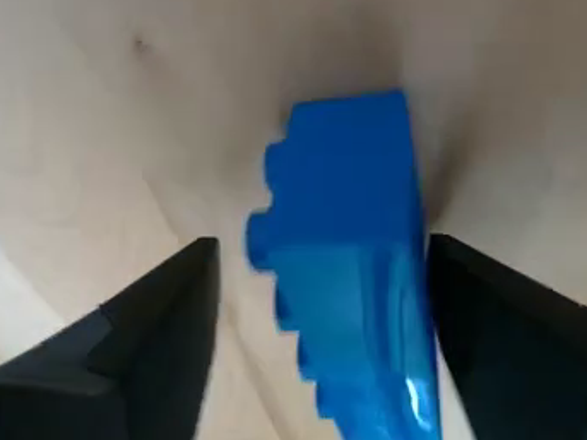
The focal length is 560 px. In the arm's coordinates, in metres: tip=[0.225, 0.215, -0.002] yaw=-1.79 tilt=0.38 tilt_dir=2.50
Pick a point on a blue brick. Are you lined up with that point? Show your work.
Blue brick: at (343, 278)
Where the gripper would land: (334, 261)
Gap right in the picture ≈ 0.002 m
Gap up in the picture ≈ 0.023 m, ignoring height (the point only appears below the landing spot because of the viewpoint)
Picture right, in the arm's axes = (cos(yaw), sin(yaw)) = (cos(-1.79), sin(-1.79)) = (-0.217, -0.976)
Picture up, in the arm's axes = (-sin(yaw), cos(yaw)) = (0.976, -0.217)
Move = gap right × picture right + gap up × picture up = 0.002 × (-0.217, -0.976) + 0.023 × (0.976, -0.217) = (0.022, -0.007) m
New position = tip + move = (0.225, 0.215) + (0.022, -0.007) = (0.247, 0.208) m
Distance to move = √(0.022² + (-0.007)²) = 0.023 m
Lined up (within 0.02 m)? 0.023 ≥ 0.02, so no
